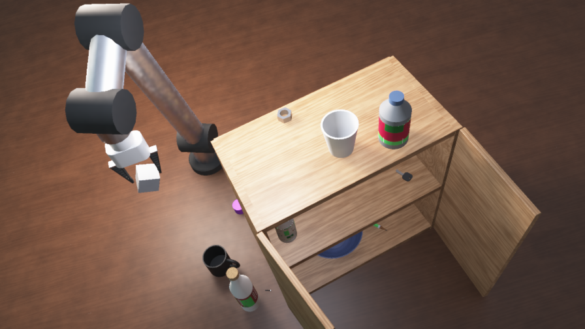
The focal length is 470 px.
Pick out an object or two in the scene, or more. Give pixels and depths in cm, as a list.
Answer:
- block (147, 178): 120.8 cm
- nut (284, 118): 108.9 cm
- mug (216, 258): 146.1 cm
- bottle (243, 290): 123.5 cm

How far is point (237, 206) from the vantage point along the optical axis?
1527 mm

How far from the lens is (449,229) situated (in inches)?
51.82

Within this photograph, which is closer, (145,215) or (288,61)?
(145,215)

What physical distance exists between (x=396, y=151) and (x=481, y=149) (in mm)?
177

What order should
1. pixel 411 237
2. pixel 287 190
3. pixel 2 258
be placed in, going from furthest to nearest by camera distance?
pixel 2 258 > pixel 411 237 > pixel 287 190

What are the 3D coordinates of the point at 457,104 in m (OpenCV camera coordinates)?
(0.596, -0.218, 1.683)

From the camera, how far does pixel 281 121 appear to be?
110.4cm

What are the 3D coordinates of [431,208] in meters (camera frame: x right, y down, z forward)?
(0.403, 0.128, 1.353)

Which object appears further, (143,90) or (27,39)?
(27,39)

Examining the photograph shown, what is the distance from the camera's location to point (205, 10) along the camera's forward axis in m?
2.184

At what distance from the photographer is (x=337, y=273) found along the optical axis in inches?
53.93

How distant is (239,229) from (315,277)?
30.4 centimetres

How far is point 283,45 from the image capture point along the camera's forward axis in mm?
1978

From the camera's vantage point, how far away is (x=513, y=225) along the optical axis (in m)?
0.984

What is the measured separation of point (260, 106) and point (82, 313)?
93.3 cm

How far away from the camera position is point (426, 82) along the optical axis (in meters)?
1.759

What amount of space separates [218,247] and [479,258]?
74.0cm
